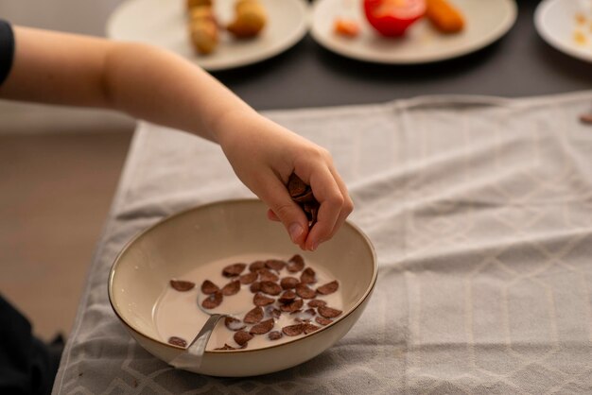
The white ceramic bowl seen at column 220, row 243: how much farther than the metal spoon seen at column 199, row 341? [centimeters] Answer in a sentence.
The front-to-back separation from the metal spoon seen at column 199, row 341 back to the white ceramic bowl seen at column 220, row 243 is 13.5cm.
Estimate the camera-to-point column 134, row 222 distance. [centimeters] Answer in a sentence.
The range from the camera to point column 134, row 222 is 111.1cm.
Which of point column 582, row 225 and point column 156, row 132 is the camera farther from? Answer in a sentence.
Seen from the camera, of point column 582, row 225 and point column 156, row 132 the further one is point column 156, row 132.
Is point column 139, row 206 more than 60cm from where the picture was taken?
Yep.
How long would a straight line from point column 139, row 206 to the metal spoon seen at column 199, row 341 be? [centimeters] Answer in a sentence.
The direct distance between point column 139, row 206 and the metal spoon seen at column 199, row 341 works out to 26.5cm.
